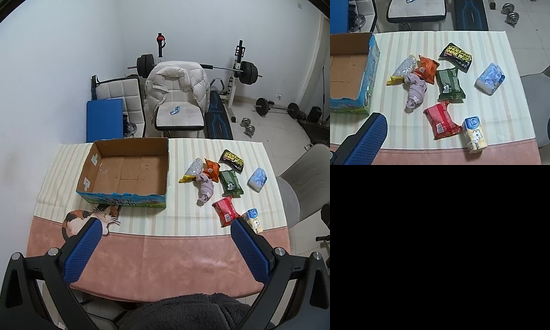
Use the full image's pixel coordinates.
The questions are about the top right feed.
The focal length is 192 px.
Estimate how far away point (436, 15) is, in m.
1.292
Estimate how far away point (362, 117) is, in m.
0.522
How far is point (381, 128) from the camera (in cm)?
10.7
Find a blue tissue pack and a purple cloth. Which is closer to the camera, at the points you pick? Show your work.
Blue tissue pack: at (490, 78), depth ≈ 63.1 cm
Purple cloth: at (416, 91), depth ≈ 56.5 cm
Compare the depths: 56.5 < 63.1
Closer: purple cloth
